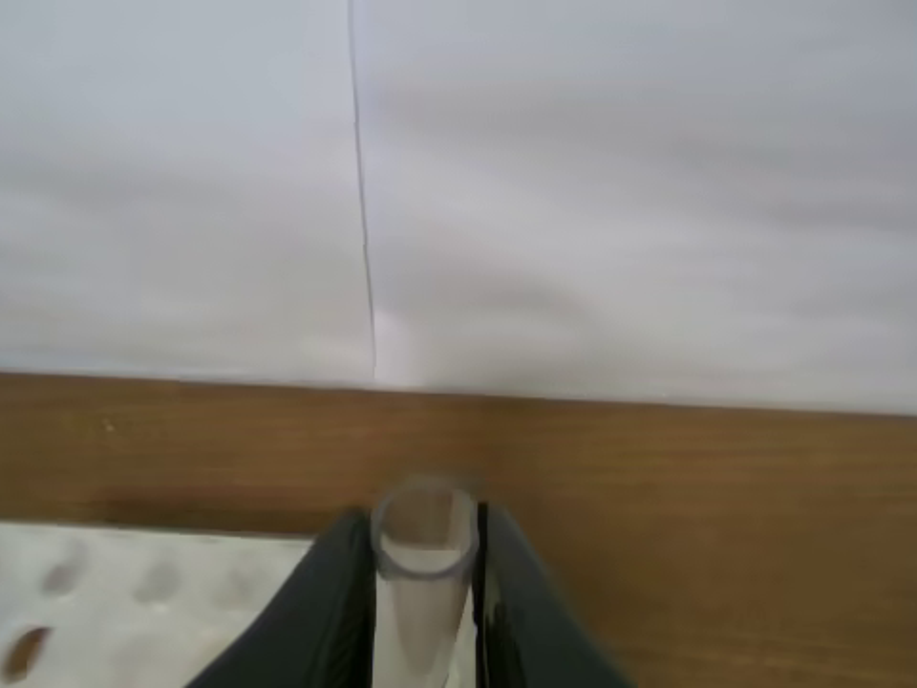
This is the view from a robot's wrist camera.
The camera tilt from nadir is 44°.
